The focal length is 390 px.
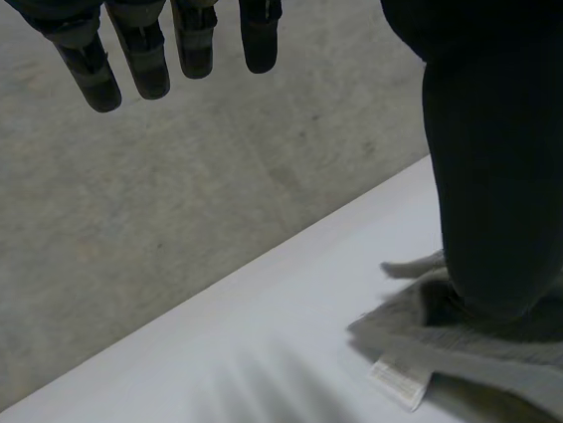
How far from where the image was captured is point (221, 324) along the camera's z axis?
48.2cm

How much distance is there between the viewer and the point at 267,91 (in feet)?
2.220

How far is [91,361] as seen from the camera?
0.565 m

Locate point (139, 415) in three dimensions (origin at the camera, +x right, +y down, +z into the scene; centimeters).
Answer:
(-13.4, 19.4, 36.1)

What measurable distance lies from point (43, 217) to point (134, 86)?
24.0 cm

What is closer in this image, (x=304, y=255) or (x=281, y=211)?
(x=304, y=255)

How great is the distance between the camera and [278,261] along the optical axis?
612mm

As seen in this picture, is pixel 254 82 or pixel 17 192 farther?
pixel 254 82

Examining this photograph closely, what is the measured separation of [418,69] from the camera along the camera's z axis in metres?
0.785

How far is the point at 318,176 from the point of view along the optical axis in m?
0.715

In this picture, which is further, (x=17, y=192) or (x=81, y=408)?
(x=17, y=192)

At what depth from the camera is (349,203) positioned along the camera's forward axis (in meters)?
0.727

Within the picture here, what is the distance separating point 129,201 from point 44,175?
0.124 meters

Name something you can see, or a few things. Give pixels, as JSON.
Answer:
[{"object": "white label", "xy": [399, 382]}]

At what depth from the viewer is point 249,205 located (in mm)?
671

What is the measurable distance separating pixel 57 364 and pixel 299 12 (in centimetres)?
69.9

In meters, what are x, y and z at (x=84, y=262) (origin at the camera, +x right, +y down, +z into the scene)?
(-0.299, 0.077, 0.583)

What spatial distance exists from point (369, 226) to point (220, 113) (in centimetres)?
30.4
